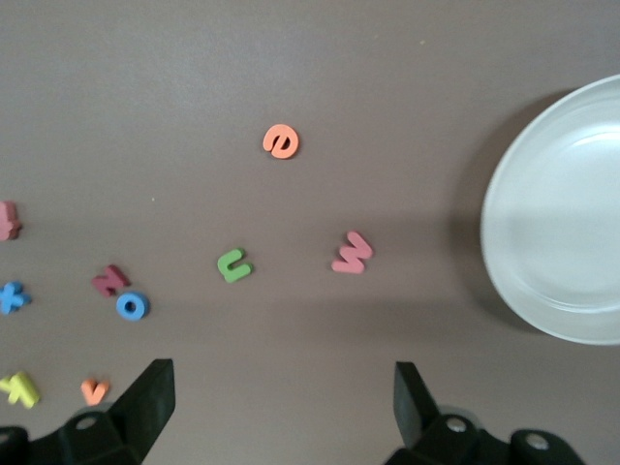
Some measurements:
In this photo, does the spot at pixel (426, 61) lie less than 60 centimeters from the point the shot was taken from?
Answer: yes
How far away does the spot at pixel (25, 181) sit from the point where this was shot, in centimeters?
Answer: 31.0
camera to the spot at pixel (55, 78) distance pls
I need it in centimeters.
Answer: 29.0
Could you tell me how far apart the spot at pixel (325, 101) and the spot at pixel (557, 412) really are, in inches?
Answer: 13.3
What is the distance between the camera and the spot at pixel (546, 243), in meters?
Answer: 0.293
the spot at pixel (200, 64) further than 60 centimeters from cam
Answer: no
